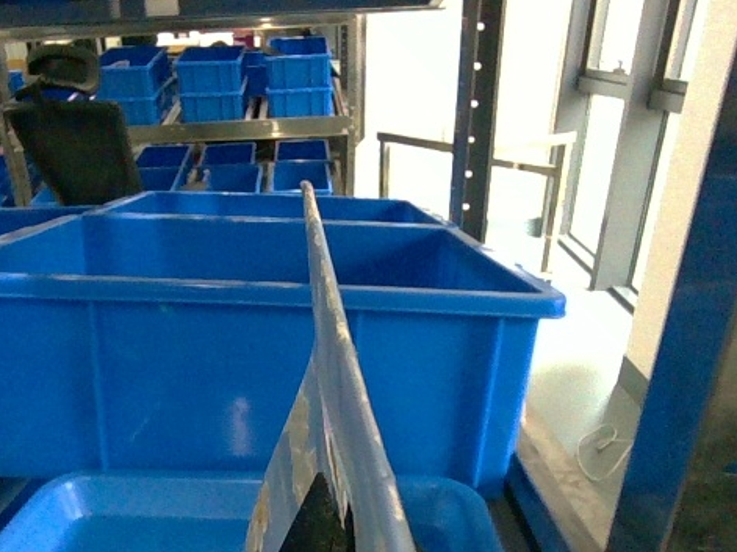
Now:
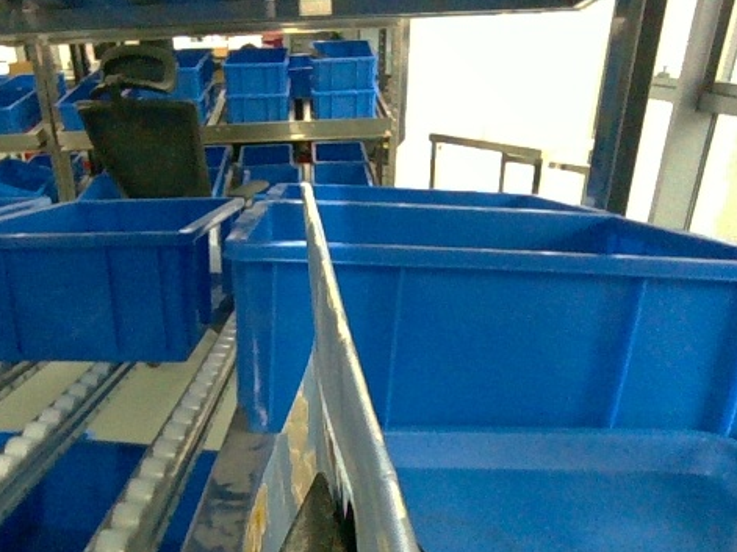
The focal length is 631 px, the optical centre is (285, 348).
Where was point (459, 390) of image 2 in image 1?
[160, 435]
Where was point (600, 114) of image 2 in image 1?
[459, 120]
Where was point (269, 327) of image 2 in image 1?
out of view
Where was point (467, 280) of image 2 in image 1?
[146, 318]
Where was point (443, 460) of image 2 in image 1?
[146, 511]
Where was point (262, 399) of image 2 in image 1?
out of view
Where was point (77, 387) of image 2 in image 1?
out of view
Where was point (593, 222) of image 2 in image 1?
[422, 238]
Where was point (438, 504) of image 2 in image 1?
out of view
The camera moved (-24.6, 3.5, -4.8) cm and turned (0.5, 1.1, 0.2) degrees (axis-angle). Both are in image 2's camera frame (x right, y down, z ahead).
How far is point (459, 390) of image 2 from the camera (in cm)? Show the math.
Same point in image 1: (160, 435)
Lens distortion: small
Corrected for the turn = (160, 435) rotated by (-0.5, -1.1, -0.2) degrees = (148, 441)
Parallax in x = 148 - 459 = -311 px
Pixels from centre = 148 - 285 = -137 px
Depth = (focal length × move right - pixels from centre × move ahead) / parallax = (631 × (-24.6) - (-137) × (-4.8)) / (-311) = (-15522.6 - 657.6) / (-311) = -16180.2 / (-311) = 52.0 cm
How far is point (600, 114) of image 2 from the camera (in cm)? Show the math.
Same point in image 1: (459, 120)
Lens distortion: small
Corrected for the turn = (459, 120) rotated by (-0.5, -1.1, -0.2) degrees = (445, 127)
Parallax in x = 445 - 600 = -155 px
Pixels from centre = 445 - 285 = 160 px
Depth = (focal length × move right - pixels from centre × move ahead) / parallax = (631 × (-24.6) - 160 × (-4.8)) / (-155) = (-15522.6 - (-768)) / (-155) = -14754.6 / (-155) = 95.2 cm
